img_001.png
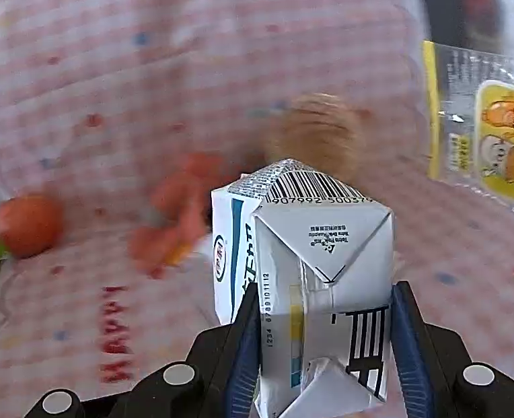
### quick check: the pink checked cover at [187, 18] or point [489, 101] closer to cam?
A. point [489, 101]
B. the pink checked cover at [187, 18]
A

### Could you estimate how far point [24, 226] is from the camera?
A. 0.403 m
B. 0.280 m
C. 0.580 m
A

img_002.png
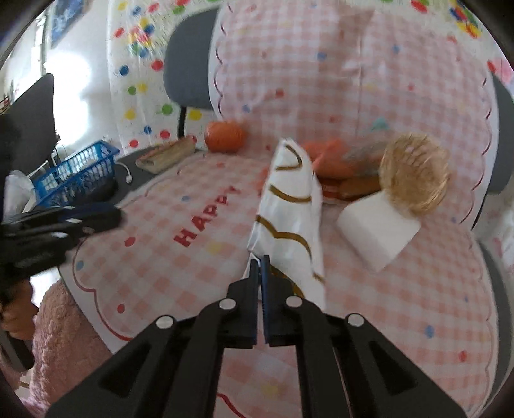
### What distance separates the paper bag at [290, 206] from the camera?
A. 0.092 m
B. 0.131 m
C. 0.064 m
B

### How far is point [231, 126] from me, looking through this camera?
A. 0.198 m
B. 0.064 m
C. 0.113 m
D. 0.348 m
D

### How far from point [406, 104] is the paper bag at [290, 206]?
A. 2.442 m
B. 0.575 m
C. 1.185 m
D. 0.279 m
D

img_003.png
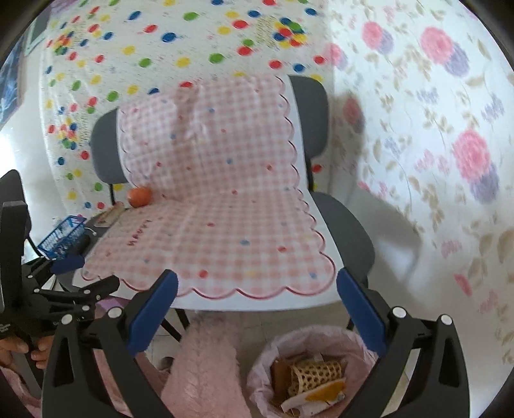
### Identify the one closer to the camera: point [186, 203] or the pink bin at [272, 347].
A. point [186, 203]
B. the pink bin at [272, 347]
B

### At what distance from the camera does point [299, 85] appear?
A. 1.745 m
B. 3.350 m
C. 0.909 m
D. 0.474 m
D

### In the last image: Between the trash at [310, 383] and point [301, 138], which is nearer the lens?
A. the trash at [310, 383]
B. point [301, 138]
A

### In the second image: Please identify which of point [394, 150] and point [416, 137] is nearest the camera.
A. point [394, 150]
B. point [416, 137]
B

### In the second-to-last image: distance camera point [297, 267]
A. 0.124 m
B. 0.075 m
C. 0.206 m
A

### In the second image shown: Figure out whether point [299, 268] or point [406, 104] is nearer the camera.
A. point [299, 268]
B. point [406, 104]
A

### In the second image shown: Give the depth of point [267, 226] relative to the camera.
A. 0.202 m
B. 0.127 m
B

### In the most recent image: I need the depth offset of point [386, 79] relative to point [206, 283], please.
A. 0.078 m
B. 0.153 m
A

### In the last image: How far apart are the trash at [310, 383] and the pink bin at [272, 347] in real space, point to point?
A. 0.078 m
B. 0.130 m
B

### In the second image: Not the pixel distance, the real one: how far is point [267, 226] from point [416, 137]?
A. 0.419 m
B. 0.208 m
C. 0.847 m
B

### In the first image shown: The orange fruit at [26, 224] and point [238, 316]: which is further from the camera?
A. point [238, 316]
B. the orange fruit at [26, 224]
B

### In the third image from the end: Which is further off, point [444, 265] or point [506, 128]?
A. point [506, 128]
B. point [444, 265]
B

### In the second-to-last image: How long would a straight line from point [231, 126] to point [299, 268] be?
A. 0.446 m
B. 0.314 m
B

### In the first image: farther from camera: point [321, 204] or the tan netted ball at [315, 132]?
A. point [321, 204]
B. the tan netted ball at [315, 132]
B

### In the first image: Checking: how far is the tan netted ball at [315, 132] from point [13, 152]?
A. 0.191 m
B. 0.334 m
B

